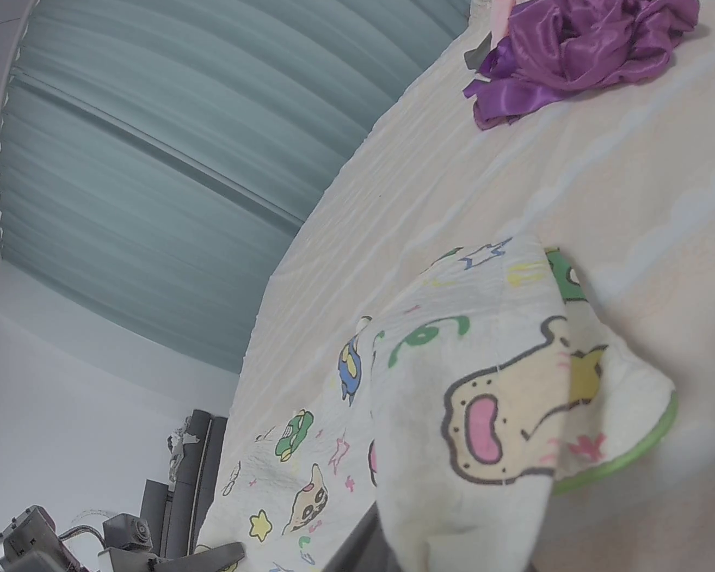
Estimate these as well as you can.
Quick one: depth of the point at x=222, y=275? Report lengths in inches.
72.2 in
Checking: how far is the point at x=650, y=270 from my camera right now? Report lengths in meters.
0.077 m
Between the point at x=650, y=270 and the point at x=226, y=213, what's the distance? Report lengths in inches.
70.7 in
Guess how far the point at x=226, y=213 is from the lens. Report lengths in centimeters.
159.7 cm
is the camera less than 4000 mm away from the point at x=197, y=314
yes
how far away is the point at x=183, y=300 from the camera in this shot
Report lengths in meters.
1.948 m
